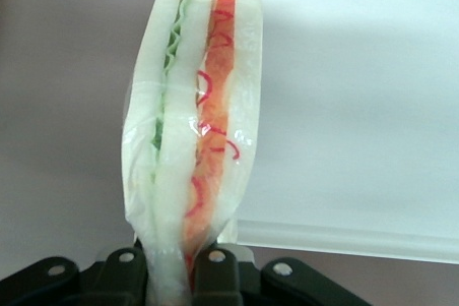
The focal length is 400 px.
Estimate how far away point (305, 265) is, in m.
0.11
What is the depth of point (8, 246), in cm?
36.6
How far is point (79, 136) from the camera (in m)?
0.32
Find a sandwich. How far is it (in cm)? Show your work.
Pixel: (193, 125)
Opposite edges: (122, 151), (253, 161)
Apparent size = √((253 - 122)² + (161 - 151)²) = 131 px
Actual size ≈ 4.1 cm
Distance = focal length · actual size / apparent size = 400 · 4.1 / 131 = 12.5 cm
